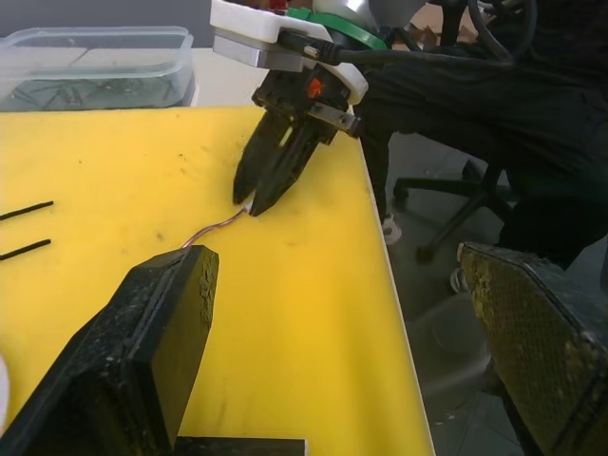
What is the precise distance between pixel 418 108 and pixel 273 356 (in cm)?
88.6

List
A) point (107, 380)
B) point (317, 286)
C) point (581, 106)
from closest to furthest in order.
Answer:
point (107, 380)
point (317, 286)
point (581, 106)

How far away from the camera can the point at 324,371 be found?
0.180 meters

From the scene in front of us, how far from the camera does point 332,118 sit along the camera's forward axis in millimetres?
231

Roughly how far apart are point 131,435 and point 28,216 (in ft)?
0.863

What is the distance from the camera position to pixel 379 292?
0.216 metres

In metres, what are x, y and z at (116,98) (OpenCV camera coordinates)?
(-0.186, -0.126, 0.382)

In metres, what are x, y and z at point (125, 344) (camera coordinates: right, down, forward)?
(-0.027, 0.019, 0.059)

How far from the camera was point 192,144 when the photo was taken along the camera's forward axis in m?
0.333

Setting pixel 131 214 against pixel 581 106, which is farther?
pixel 581 106

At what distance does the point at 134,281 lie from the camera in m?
0.072

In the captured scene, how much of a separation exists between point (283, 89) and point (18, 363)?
8.11 inches

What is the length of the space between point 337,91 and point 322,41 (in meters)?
0.058

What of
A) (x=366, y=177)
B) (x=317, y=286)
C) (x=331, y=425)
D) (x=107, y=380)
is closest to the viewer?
(x=107, y=380)

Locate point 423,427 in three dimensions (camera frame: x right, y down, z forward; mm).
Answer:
(54, 89, 162)

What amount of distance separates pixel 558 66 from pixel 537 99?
0.119 m

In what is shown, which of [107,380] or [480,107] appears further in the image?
[480,107]

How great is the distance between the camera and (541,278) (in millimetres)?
71

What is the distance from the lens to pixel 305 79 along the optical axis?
23.2 centimetres

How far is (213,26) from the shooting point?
0.199 metres

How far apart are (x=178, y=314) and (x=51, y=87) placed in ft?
1.322

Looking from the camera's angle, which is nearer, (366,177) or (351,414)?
(351,414)

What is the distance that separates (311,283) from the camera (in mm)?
221
